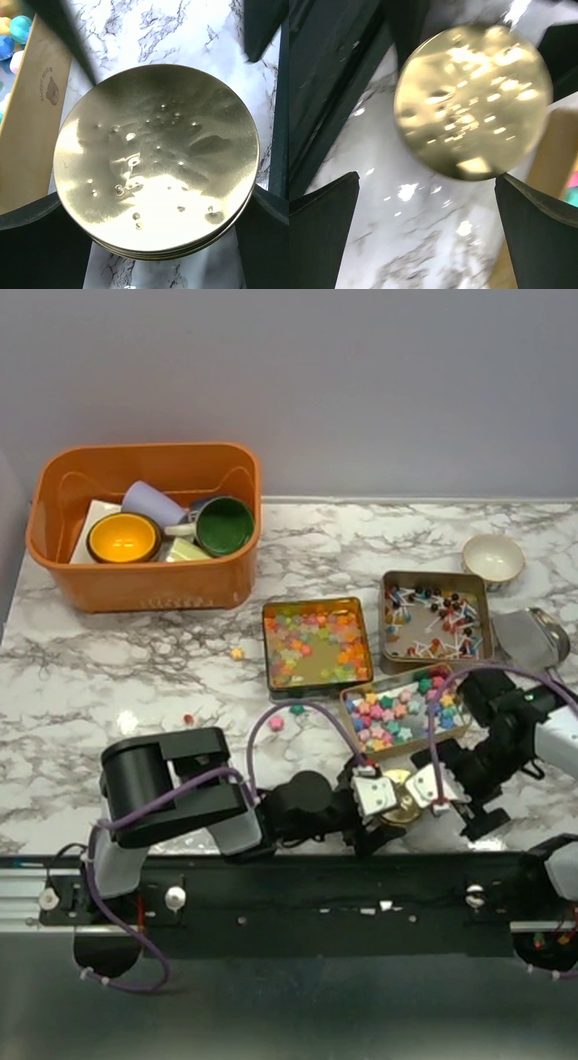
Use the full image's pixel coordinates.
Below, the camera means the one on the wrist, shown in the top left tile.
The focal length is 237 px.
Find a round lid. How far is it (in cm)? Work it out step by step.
Location: (158, 162)
Endpoints: (56, 142), (254, 181)
Span in pixels = √((254 - 56)² + (181 - 142)²) = 202 px
True span ≈ 7.7 cm
Depth = focal length · true span / span in pixels = 237 · 7.7 / 202 = 9.0 cm
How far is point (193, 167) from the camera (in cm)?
8.7
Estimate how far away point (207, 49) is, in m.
0.20
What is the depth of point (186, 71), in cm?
10.6
